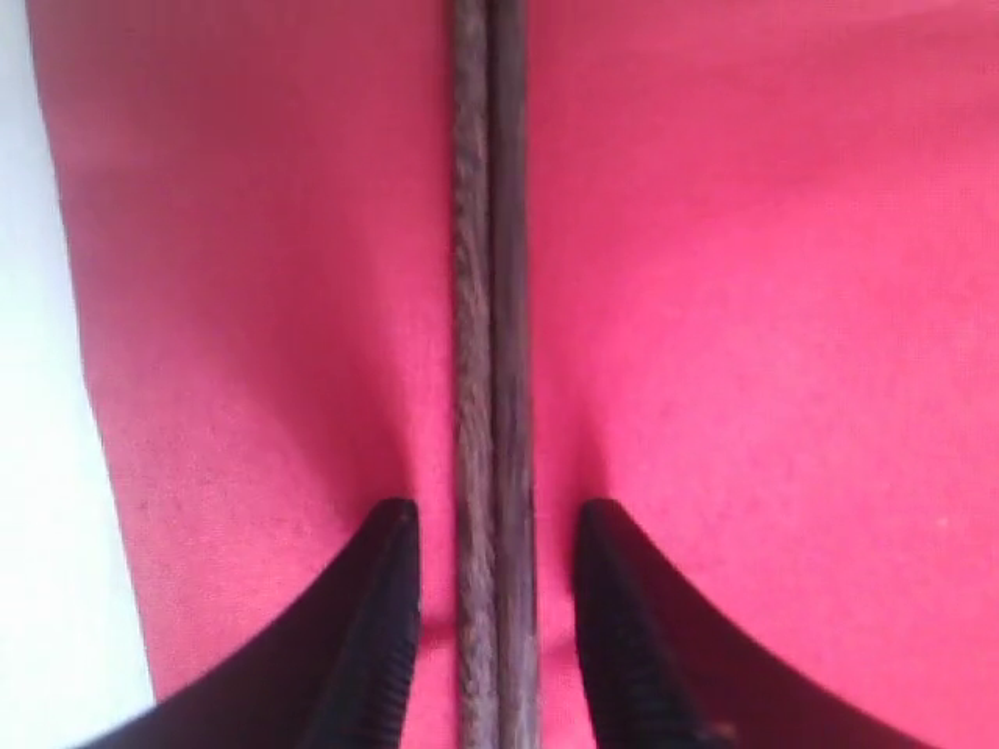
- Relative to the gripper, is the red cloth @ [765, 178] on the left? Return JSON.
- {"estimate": false}
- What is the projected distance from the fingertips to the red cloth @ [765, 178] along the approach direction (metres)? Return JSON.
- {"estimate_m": 0.020}
